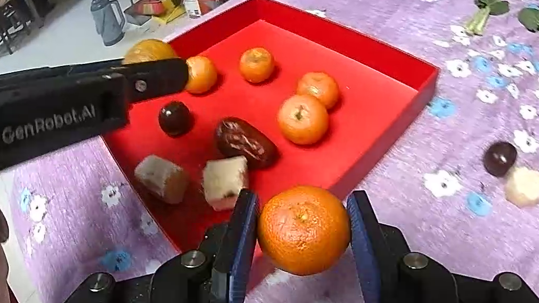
Input: need width of the dark plum
Report lengths in centimeters.
Output: 2.9
Input: Estimate the distance between the camera and the red date. Report lengths in centimeters.
Output: 22.1
Input: The red date at pixel (245,143) is how far from the dark plum at pixel (174,118) (centimeters)?
Output: 7.4
